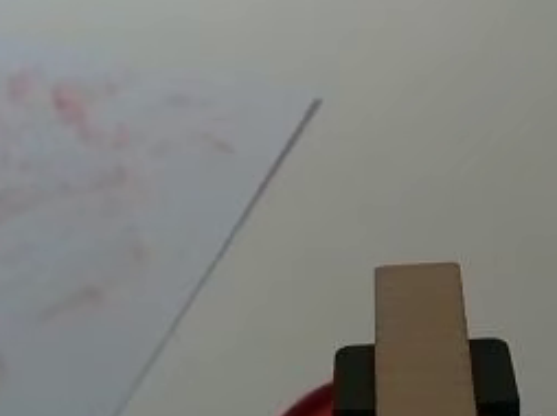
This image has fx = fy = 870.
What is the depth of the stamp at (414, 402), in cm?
14.6
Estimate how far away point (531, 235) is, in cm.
28.2
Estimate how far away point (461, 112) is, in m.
0.334
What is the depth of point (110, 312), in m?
0.243
